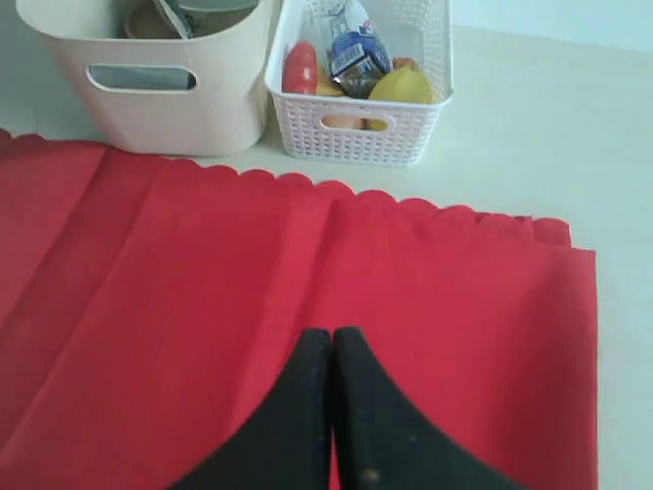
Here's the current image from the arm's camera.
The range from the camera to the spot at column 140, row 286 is 15.6 inches.
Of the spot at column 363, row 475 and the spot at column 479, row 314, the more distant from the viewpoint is the spot at column 479, row 314.
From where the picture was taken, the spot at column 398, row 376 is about 14.2 inches away.
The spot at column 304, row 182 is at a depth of 17.8 inches.
